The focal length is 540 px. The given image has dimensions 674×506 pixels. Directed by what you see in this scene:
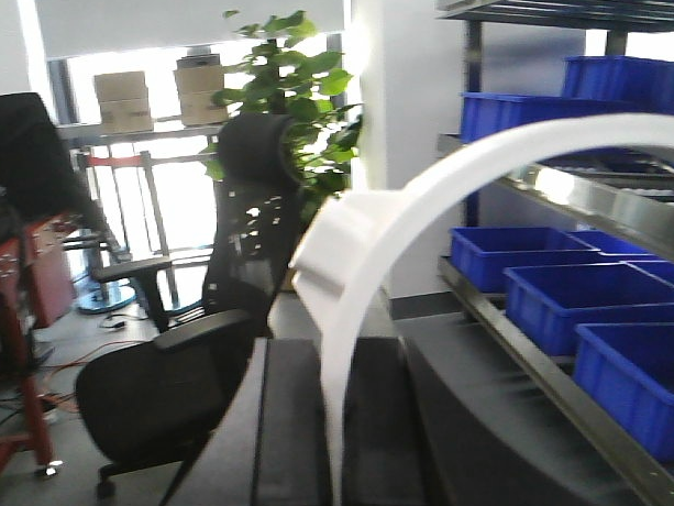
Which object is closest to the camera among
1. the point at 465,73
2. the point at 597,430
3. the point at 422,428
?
the point at 422,428

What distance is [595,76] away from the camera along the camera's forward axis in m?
1.634

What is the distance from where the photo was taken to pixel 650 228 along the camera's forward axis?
100.5 centimetres

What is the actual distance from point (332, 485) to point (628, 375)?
140.1 centimetres

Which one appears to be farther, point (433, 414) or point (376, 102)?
point (376, 102)

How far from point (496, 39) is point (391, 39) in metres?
0.463

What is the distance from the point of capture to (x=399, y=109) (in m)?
2.462

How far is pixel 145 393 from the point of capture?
1459mm

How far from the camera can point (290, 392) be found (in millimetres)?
89

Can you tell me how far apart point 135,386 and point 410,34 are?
5.921ft

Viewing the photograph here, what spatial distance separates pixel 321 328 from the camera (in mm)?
96

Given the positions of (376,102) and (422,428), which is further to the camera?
(376,102)

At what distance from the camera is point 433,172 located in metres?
0.090

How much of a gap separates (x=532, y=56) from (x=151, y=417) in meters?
2.142

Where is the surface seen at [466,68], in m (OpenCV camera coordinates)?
(0.565, -0.804, 2.358)

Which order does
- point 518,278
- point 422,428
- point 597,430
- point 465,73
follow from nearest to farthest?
point 422,428
point 597,430
point 518,278
point 465,73

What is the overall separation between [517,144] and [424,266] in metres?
2.648

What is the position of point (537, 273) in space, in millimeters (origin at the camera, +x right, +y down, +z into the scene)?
(705, 71, 1940)

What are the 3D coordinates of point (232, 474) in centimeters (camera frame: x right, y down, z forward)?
(-1.4, 2.9, 7.3)

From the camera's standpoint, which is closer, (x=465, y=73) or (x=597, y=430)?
(x=597, y=430)

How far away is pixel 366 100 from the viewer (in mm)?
2761

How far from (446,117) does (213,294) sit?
148.5 cm

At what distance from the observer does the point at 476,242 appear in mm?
2375
